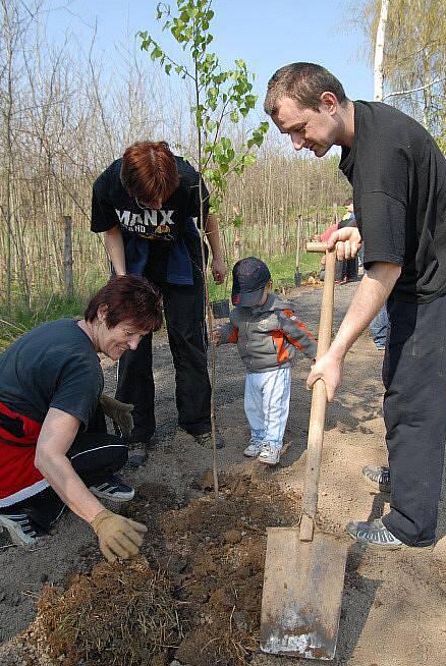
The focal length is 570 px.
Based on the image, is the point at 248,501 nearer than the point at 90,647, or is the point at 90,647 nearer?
the point at 90,647

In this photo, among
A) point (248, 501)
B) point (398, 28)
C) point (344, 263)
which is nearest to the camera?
point (248, 501)

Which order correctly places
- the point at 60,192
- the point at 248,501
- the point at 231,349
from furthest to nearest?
the point at 60,192
the point at 231,349
the point at 248,501

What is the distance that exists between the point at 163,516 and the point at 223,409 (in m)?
1.50

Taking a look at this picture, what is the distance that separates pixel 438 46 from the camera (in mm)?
12676

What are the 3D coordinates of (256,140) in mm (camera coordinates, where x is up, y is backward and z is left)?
(832, -2468, -143)

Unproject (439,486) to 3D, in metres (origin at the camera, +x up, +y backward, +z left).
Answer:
(-0.63, -2.36, -0.89)

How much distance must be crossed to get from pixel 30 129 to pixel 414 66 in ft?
33.9

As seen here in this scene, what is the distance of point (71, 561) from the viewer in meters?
2.53

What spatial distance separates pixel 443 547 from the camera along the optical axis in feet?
8.75

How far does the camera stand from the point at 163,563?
2.45 m

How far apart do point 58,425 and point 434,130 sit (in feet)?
48.6

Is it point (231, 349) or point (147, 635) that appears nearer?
point (147, 635)

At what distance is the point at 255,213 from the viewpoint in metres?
13.3

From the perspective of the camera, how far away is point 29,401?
8.10 feet

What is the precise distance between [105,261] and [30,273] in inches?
56.7

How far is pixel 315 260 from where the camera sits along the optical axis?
1655 cm

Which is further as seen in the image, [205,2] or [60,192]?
[60,192]

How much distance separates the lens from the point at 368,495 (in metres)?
3.10

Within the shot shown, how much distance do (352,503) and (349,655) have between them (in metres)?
1.01

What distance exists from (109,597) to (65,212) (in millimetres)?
6630

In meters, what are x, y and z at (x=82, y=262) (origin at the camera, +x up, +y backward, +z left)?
(1.01, -8.16, 1.99)

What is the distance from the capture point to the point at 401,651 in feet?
6.85
